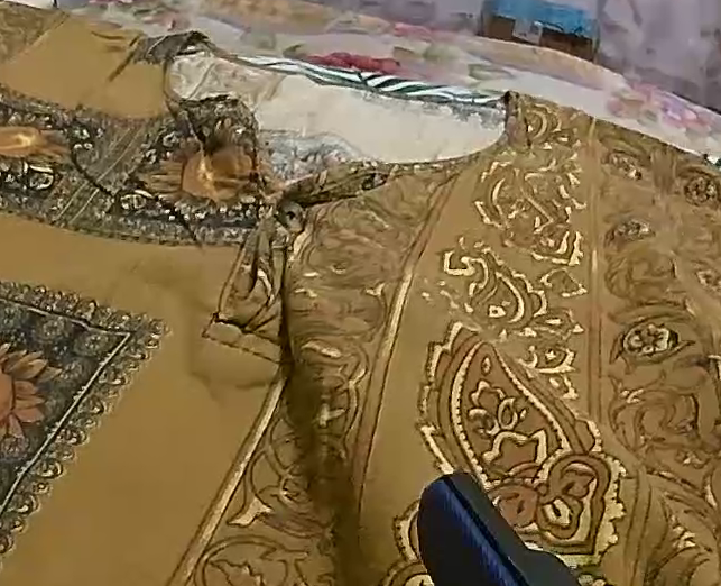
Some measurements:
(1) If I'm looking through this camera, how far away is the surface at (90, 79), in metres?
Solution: 0.359 m.
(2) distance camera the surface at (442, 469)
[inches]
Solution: 7.1 in.
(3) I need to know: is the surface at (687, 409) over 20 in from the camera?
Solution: Nope.
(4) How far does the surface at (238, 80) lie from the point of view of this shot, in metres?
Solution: 0.372 m.
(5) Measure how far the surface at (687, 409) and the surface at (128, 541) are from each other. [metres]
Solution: 0.179 m.
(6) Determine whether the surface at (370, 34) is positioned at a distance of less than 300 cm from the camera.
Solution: Yep.
